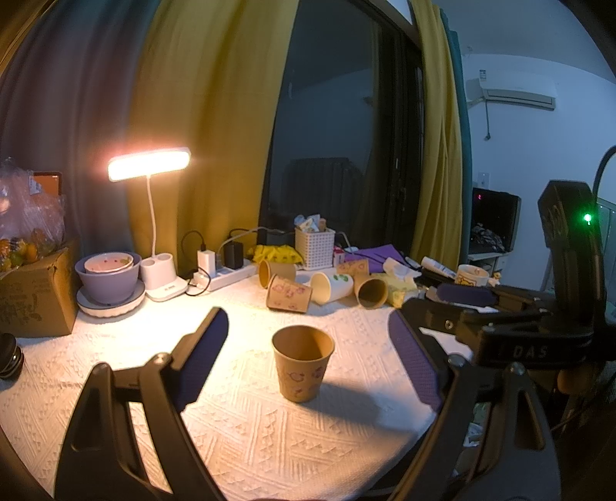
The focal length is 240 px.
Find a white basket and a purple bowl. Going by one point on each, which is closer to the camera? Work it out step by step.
White basket: at (315, 247), depth ≈ 69.4 cm
Purple bowl: at (114, 288), depth ≈ 34.2 cm
Compare the depths: 34.2 < 69.4
Closer: purple bowl
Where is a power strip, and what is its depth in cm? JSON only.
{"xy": [225, 277], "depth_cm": 56.0}
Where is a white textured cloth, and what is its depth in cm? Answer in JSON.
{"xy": [260, 444], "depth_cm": 18.4}
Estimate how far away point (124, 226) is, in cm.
42.1
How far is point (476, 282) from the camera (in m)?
0.488
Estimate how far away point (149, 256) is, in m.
0.474
